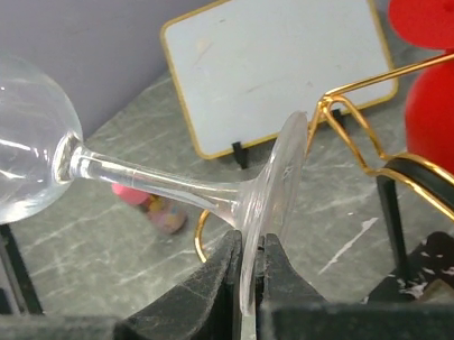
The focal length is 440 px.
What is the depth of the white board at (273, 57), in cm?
61.9
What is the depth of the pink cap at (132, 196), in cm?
53.6
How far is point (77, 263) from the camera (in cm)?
67.0
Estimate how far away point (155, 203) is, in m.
0.576
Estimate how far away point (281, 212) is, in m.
0.158
